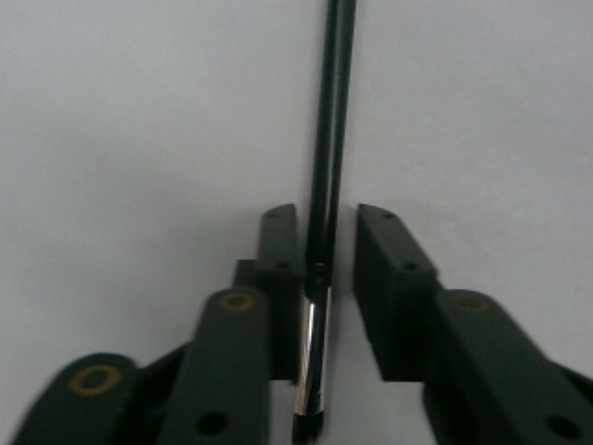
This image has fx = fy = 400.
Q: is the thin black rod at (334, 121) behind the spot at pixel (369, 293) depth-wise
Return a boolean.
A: True
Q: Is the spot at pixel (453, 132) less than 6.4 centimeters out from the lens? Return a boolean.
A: False
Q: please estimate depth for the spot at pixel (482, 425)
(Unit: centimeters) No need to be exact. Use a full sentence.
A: The estimated depth of the spot at pixel (482, 425) from the camera is 5 centimeters.
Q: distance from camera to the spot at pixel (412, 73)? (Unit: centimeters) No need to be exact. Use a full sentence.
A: The spot at pixel (412, 73) sits 11 centimeters from the camera.
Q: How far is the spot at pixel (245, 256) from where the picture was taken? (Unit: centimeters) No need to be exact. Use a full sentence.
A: The distance from the camera to the spot at pixel (245, 256) is 11 centimeters.
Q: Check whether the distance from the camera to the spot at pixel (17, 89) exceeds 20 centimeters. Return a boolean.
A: False
